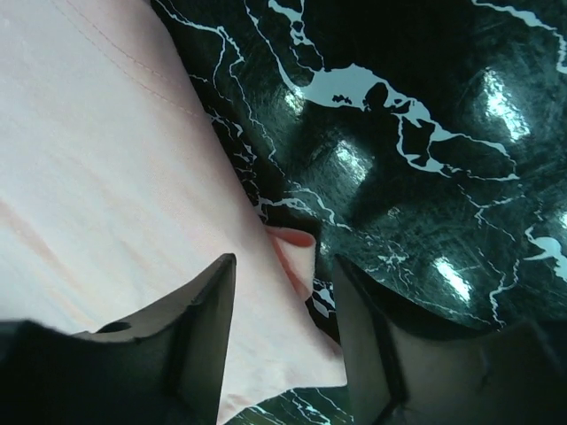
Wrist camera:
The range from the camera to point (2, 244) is 27.7 centimeters.
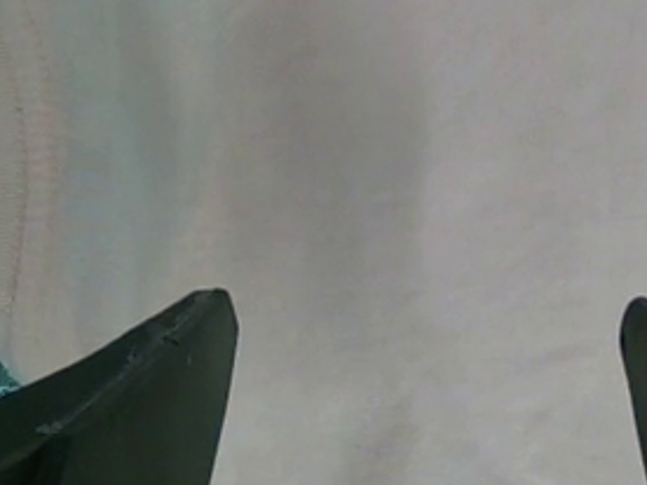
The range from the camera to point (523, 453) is 27.2 centimeters.
